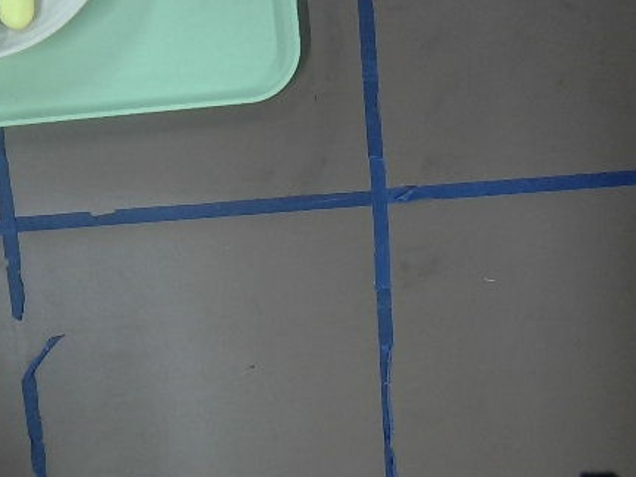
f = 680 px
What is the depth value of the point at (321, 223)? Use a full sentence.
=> The estimated depth of the point at (321, 223) from the camera is 45.5 cm.
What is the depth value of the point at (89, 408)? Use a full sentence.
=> The estimated depth of the point at (89, 408) from the camera is 46.6 cm.
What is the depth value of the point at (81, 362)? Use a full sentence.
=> The estimated depth of the point at (81, 362) from the camera is 46.1 cm.
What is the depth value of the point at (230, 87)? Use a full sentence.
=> The estimated depth of the point at (230, 87) from the camera is 43.9 cm.
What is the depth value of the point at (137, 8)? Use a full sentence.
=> The estimated depth of the point at (137, 8) from the camera is 43.0 cm.
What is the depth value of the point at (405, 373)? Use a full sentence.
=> The estimated depth of the point at (405, 373) from the camera is 47.2 cm.
